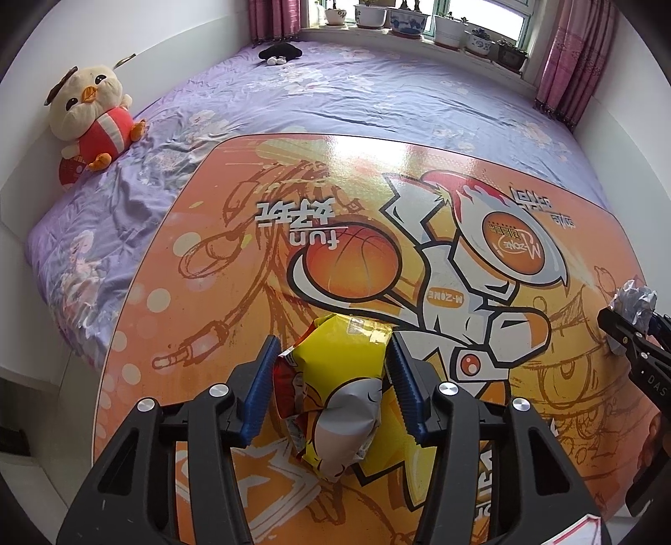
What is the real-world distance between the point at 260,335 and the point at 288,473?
2.90 inches

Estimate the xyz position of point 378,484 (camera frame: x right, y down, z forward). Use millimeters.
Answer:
(21, 99, 91)

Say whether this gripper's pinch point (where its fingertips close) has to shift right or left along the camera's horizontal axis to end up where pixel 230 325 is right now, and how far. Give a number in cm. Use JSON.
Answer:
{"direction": "left", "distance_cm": 5.7}

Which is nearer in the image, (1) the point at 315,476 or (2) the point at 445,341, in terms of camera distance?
(1) the point at 315,476

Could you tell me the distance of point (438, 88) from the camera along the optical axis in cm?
86.6

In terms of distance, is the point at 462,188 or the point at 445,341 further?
the point at 462,188

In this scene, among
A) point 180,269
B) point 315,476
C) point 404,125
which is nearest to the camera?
point 315,476

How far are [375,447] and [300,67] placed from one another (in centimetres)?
138.1

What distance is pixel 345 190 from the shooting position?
183 millimetres

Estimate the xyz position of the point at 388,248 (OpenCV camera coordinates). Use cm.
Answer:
(3.3, -1.7, 15.7)

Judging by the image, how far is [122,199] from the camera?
50.8 cm

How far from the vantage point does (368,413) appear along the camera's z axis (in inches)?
3.22

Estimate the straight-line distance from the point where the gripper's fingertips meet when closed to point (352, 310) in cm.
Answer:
2.0

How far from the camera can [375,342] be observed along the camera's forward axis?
0.095 meters

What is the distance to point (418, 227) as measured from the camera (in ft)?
0.545

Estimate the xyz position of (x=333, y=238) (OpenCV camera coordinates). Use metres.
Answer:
(-0.001, -0.024, 0.160)

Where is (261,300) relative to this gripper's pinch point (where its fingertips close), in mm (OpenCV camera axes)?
(-41, -21, 9)

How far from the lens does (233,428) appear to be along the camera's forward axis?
0.062 metres

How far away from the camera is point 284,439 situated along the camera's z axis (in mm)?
103

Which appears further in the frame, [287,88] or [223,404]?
[287,88]

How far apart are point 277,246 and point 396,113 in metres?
0.797

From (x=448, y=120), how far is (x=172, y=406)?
999 millimetres

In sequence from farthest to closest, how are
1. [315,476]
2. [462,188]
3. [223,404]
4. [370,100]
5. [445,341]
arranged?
[370,100] > [462,188] > [445,341] > [315,476] > [223,404]

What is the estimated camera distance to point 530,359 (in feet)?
0.390

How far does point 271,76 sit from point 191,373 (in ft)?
4.120

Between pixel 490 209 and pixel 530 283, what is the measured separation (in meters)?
0.070

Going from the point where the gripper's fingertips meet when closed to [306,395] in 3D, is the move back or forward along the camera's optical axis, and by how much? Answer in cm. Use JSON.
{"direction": "back", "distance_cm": 4.1}
